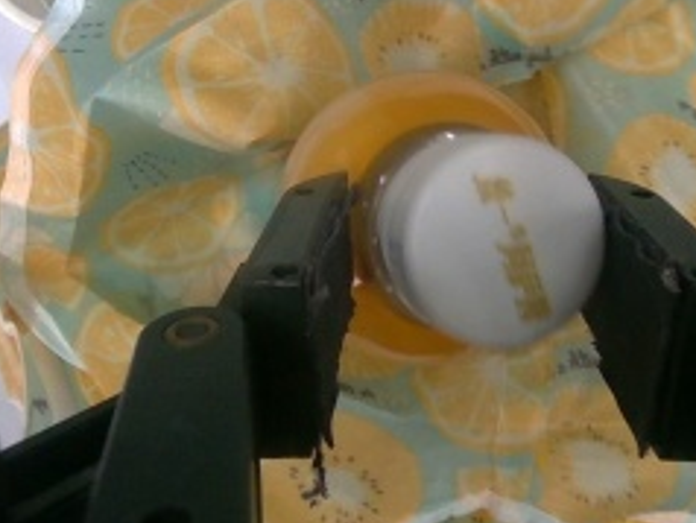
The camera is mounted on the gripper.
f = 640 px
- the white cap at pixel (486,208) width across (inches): 1.2
